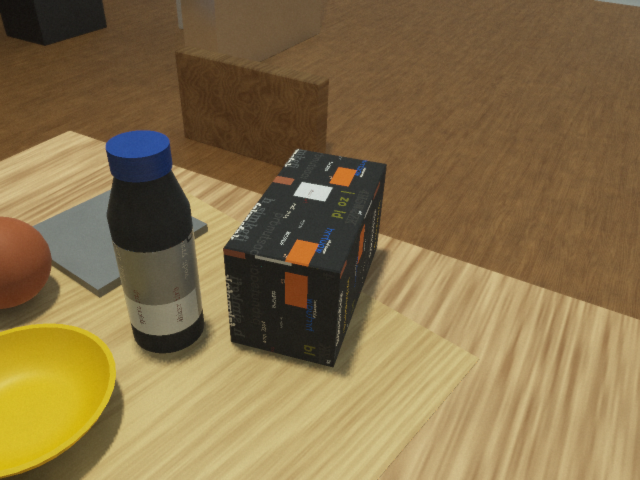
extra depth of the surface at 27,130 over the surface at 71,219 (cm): 152.7
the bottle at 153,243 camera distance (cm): 28.1
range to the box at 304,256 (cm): 28.9
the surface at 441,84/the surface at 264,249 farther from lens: surface at 441,84
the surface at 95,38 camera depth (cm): 282.3
